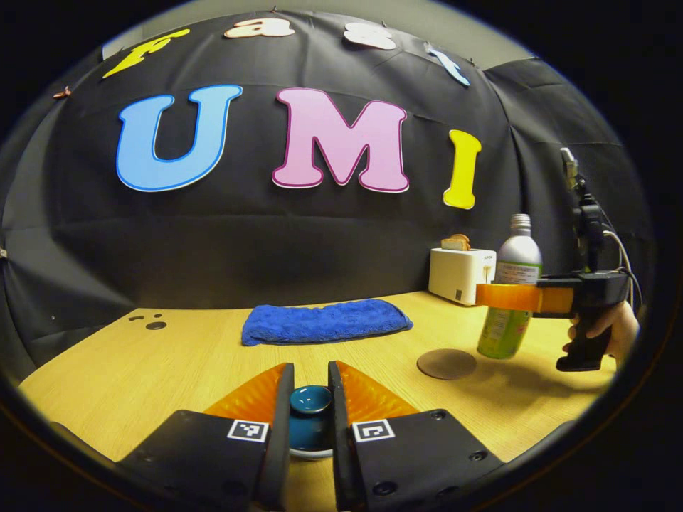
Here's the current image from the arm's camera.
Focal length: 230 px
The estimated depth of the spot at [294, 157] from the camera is 50 cm.
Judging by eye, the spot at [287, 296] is 59 cm from the camera.
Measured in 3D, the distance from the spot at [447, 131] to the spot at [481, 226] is 43 cm.
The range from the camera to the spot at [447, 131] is 63 cm.
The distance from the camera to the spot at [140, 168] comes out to 34 cm.
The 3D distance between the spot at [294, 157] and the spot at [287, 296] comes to 41 cm.
